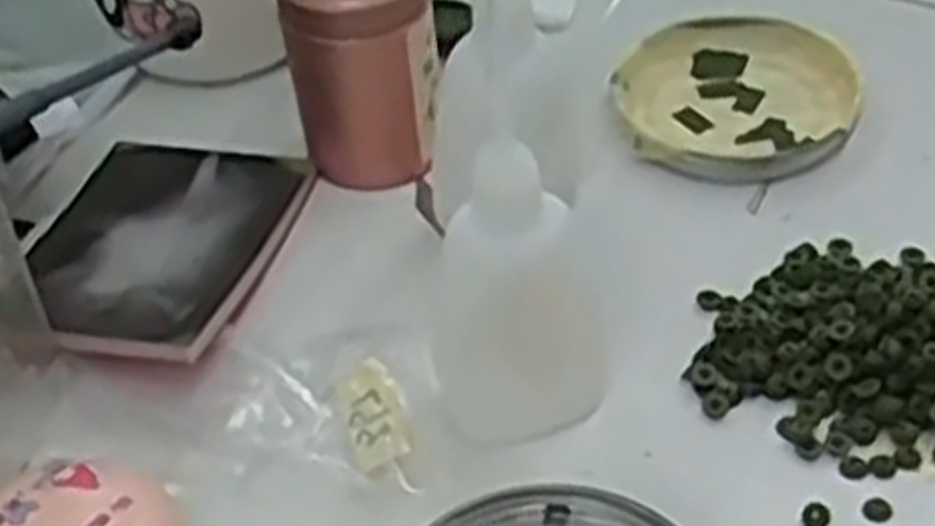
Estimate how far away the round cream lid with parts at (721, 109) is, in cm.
45.0
